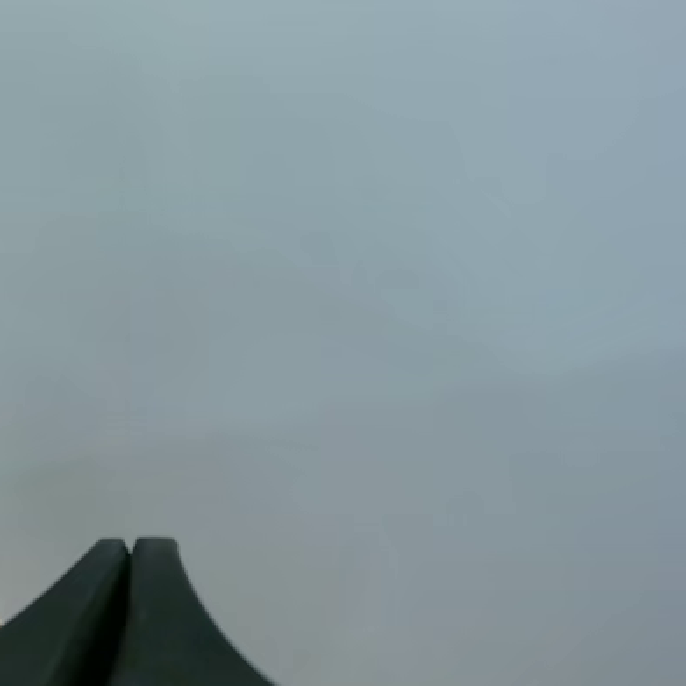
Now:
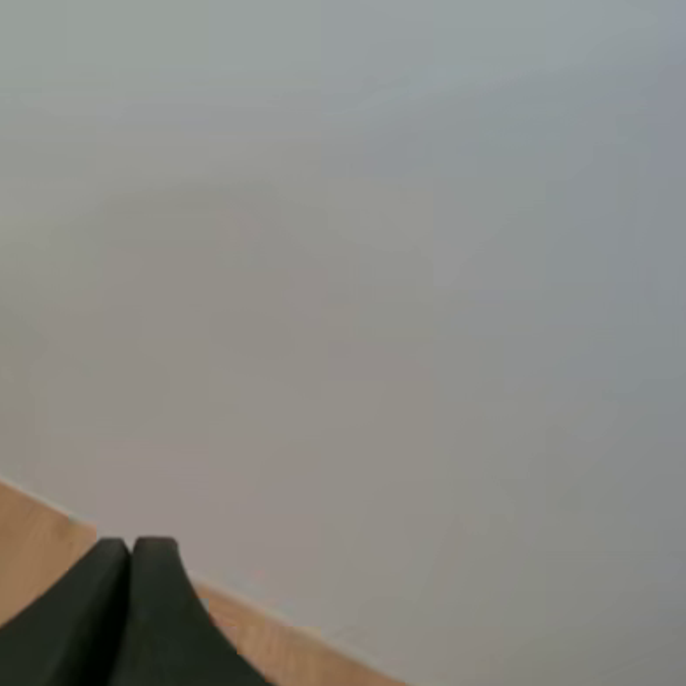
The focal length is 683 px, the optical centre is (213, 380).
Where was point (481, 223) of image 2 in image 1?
[529, 511]
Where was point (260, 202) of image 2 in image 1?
[296, 472]
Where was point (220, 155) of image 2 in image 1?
[252, 428]
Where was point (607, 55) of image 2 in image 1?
[660, 372]
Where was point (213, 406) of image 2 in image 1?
[267, 632]
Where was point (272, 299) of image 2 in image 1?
[317, 552]
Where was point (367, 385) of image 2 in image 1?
[420, 634]
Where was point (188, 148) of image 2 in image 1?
[221, 420]
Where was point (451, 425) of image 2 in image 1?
[512, 680]
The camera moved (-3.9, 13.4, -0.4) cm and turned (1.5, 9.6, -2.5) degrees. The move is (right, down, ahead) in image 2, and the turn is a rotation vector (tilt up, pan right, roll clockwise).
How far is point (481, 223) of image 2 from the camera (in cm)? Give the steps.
Same point in image 1: (529, 511)
Lens distortion: small
Corrected for the turn = (529, 511) rotated by (-1.5, -9.6, 2.5) degrees = (394, 532)
Shift in y = 532 − 223 = 309 px
Pixels from centre = 532 − 380 = 152 px
Depth = (focal length × move down − pixels from centre × move ahead) ÷ shift = (683 × 13.4 − 152 × (-0.4)) ÷ 309 = (9152.2 − (-60.8)) ÷ 309 = 9213 ÷ 309 = 29.8 cm
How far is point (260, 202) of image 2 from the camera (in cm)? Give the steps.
Same point in image 1: (296, 472)
Lens distortion: small
Corrected for the turn = (296, 472) rotated by (-1.5, -9.6, 2.5) degrees = (177, 491)
Shift in y = 491 − 202 = 289 px
Pixels from centre = 491 − 380 = 111 px
Depth = (focal length × move down − pixels from centre × move ahead) ÷ shift = (683 × 13.4 − 111 × (-0.4)) ÷ 289 = (9152.2 − (-44.4)) ÷ 289 = 9196.6 ÷ 289 = 31.8 cm
